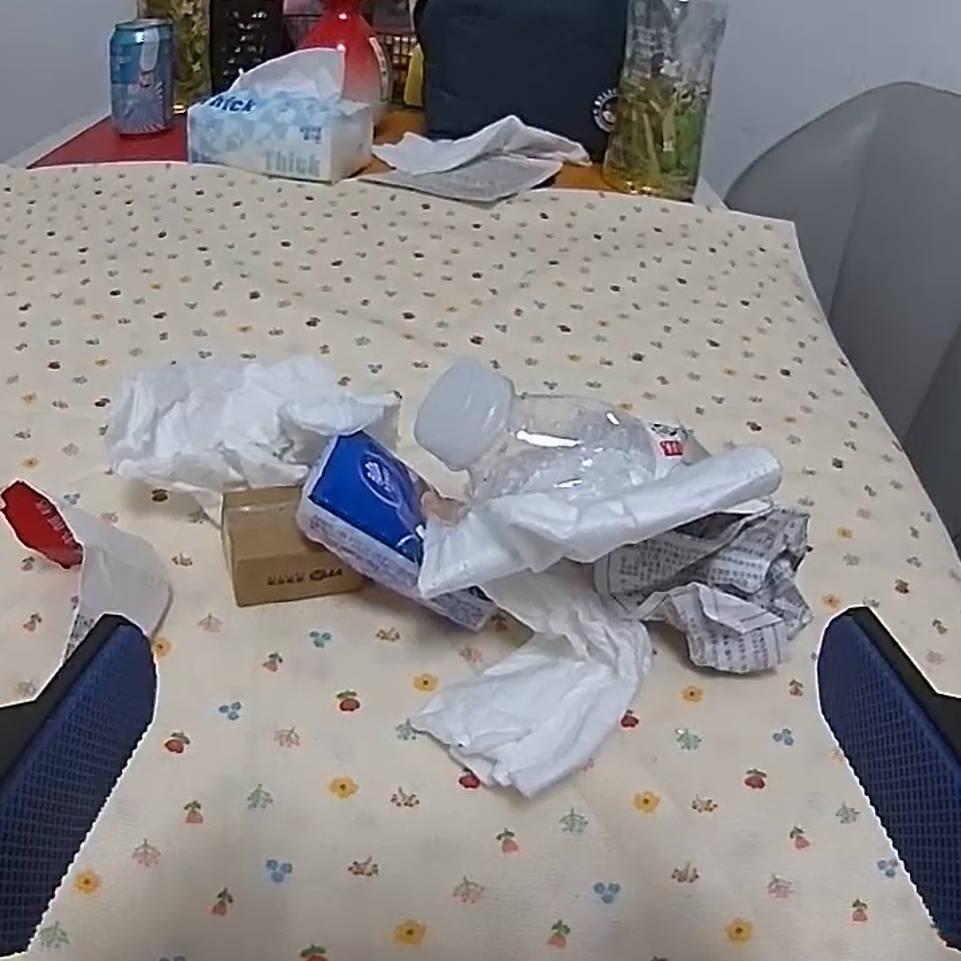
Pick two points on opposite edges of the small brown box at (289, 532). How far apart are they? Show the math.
Real span ≈ 3.9 cm
Endpoints: (283, 487), (299, 599)
Span in the image = √((299 − 283)² + (599 − 487)²) = 113 px
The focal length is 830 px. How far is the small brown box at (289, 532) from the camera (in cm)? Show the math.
Distance from the camera = focal length × real span ÷ span in the image = 830 × 3.9 ÷ 113 = 28.6 cm
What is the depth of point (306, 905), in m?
0.184
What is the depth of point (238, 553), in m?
0.260
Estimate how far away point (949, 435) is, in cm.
61.9
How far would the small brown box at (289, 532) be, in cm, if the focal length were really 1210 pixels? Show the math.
Distance from the camera = focal length × real span ÷ span in the image = 1210 × 3.9 ÷ 113 = 41.8 cm
